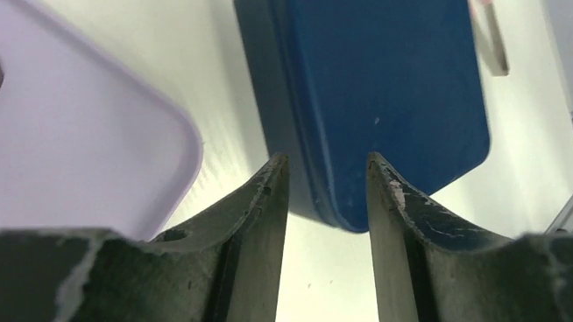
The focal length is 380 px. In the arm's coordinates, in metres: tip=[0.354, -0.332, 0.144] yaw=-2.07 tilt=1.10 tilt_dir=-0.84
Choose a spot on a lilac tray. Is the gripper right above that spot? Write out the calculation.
Lilac tray: at (79, 147)
Spot straight below the gripper: (221, 159)
Offset right in the image ≈ -0.081 m
Offset up in the image ≈ 0.007 m
Image right, in the arm's axes = (cos(yaw), sin(yaw)) = (cos(-2.07), sin(-2.07)) = (-0.479, -0.878)
Image up, in the arm's axes = (-sin(yaw), cos(yaw)) = (0.878, -0.479)
Move = offset right * image right + offset up * image up = -0.081 * (-0.479, -0.878) + 0.007 * (0.878, -0.479) = (0.045, 0.068) m
New position = tip + move = (0.354, -0.332) + (0.045, 0.068) = (0.399, -0.264) m
Distance to move = sqrt(0.045^2 + 0.068^2) = 0.082 m
Lined up (within 0.02 m)? 0.082 >= 0.02, so no
